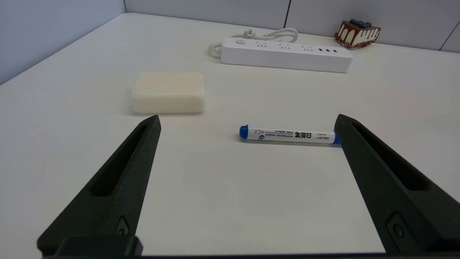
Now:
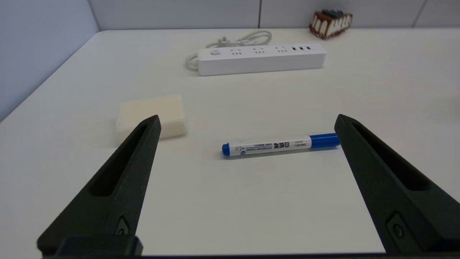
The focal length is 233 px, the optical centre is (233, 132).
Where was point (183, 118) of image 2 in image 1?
[202, 94]
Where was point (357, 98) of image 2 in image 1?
[382, 104]
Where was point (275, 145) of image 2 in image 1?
[296, 134]
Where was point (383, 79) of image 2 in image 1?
[410, 91]
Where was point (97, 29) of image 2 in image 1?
[124, 10]
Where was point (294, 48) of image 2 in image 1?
[320, 49]
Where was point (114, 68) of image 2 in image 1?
[136, 45]
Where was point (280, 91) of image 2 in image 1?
[303, 88]
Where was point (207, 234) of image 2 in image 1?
[215, 211]
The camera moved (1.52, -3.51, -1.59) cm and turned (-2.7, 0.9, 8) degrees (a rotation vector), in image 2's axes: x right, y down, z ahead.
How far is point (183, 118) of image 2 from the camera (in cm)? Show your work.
Match in image 1: (202, 94)
Lens distortion: small
With the camera's turn undone = (202, 94) rotated by (2.7, -0.9, -8) degrees = (192, 88)
Disparity in y = 88 - 118 = -30 px
Pixels from centre = 88 - 132 = -44 px
Depth = (focal length × move down - pixels from centre × move ahead) / disparity = (233 × (-3.51) - (-44) × (-1.59)) / (-30) = (-817.83 - 69.96) / (-30) = -887.79 / (-30) = 29.6 cm
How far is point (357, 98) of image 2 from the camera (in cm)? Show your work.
Match in image 1: (382, 104)
Lens distortion: small
With the camera's turn undone = (382, 104) rotated by (2.7, -0.9, -8) degrees = (372, 73)
Disparity in y = 73 - 98 = -25 px
Pixels from centre = 73 - 132 = -59 px
Depth = (focal length × move down - pixels from centre × move ahead) / disparity = (233 × (-3.51) - (-59) × (-1.59)) / (-25) = (-817.83 - 93.81) / (-25) = -911.64 / (-25) = 36.5 cm
